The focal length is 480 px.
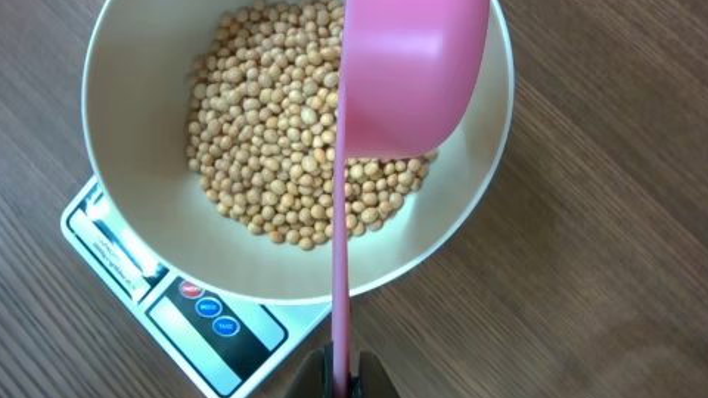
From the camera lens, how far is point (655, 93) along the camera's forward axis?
0.273 m

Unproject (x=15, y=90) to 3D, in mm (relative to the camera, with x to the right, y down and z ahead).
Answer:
(-220, -71, 303)

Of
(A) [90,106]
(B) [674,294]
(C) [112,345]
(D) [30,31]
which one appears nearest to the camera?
(A) [90,106]

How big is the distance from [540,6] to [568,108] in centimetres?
6.3

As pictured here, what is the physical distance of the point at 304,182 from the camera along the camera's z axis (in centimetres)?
22.2

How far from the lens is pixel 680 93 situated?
272 millimetres

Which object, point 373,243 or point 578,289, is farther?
point 578,289

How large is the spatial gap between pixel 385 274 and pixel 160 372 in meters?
0.180

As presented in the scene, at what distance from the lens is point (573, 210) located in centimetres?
27.0

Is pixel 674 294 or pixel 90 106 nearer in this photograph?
pixel 90 106

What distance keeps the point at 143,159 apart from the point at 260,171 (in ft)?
0.174

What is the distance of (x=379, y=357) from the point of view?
270 mm

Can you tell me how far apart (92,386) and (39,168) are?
14.0 cm

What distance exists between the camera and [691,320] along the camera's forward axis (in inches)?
10.23

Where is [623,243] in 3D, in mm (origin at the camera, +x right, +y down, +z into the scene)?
(149, 25, 266)

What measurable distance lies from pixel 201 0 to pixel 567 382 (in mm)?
273

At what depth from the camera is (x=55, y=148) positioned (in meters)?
0.297

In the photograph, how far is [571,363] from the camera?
26.2 centimetres

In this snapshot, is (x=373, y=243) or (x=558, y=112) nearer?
(x=373, y=243)

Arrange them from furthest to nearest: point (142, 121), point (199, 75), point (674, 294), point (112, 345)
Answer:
point (112, 345)
point (674, 294)
point (199, 75)
point (142, 121)

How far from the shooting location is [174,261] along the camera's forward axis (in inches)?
7.17

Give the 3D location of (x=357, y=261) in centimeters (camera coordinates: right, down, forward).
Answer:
(0.1, 2.7, 20.7)

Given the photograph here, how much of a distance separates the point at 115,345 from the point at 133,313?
3.2cm
